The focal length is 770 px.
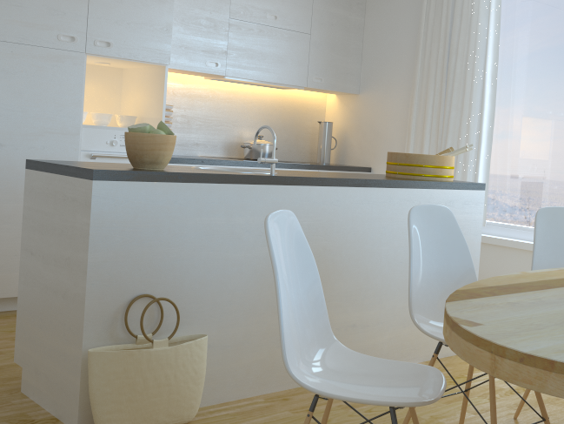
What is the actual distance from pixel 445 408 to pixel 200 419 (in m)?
1.08

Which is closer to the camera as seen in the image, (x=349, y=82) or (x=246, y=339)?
(x=246, y=339)

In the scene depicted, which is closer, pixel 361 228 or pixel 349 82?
pixel 361 228

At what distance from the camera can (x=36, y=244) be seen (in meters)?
3.09

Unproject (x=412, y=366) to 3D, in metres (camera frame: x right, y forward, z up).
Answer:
(0.38, 2.26, -0.45)

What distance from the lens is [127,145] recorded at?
9.86ft

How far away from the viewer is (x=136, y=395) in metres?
2.79

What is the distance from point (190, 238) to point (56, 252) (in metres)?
0.52

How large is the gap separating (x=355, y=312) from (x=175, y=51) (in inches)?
95.2

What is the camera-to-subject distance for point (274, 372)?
341 centimetres

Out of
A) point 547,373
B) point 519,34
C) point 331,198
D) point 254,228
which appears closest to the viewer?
point 547,373

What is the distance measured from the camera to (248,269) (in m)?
3.25

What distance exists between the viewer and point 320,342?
2.30 meters

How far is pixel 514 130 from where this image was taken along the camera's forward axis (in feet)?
17.8

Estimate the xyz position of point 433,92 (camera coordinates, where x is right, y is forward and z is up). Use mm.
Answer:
(1139, 5761, 897)

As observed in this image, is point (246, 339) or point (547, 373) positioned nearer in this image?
point (547, 373)

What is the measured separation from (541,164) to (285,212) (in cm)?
355

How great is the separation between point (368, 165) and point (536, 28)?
68.7 inches

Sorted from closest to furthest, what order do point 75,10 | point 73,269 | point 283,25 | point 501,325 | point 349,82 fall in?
point 501,325 < point 73,269 < point 75,10 < point 283,25 < point 349,82

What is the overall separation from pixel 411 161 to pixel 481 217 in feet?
1.72

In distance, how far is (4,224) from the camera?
172 inches

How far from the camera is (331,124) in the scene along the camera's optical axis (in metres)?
6.45

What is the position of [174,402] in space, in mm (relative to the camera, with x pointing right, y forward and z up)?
(-401, 2901, -706)
